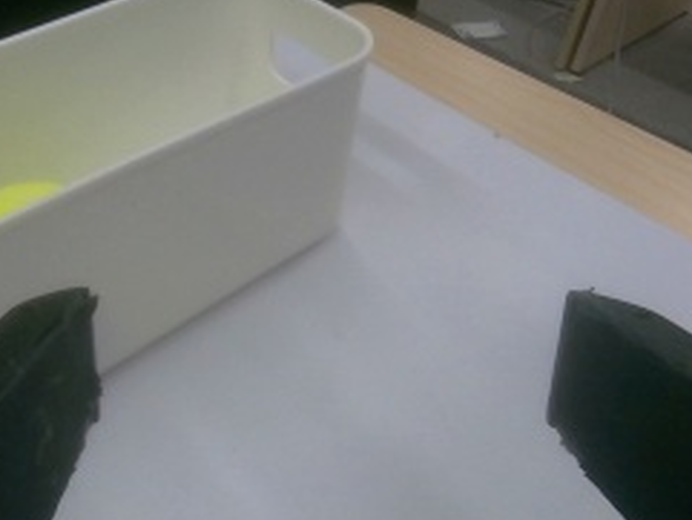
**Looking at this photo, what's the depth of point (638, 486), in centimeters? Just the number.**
8.3

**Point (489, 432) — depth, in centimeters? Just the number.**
23.8

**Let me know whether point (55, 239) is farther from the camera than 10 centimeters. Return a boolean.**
True

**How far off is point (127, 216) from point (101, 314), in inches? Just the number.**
1.6

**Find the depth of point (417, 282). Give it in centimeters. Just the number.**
28.5

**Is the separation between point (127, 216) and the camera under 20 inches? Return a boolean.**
True

